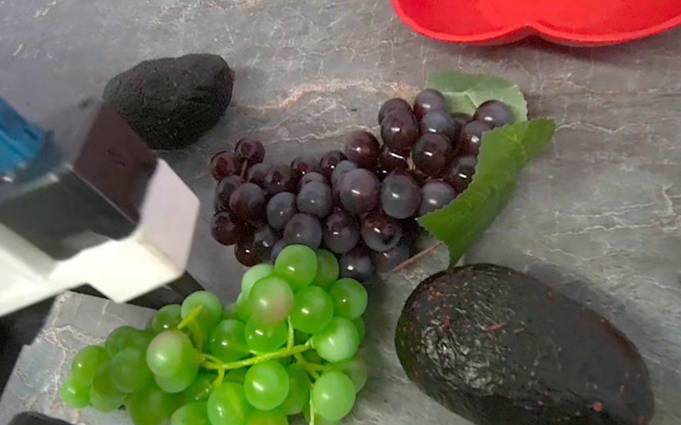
> Does point (561, 101) sit beyond the 100 mm mark from the camera?
1. No
2. Yes
2
> What's the depth of point (246, 0) in this frame?
1. 385 mm
2. 1011 mm
3. 624 mm
4. 238 mm
1
> Let me know the depth of point (95, 361).
1. 205 mm
2. 292 mm
3. 415 mm
1
> How far away does point (54, 354) sit from the point where this was shot?
1. 288 mm
2. 464 mm
1
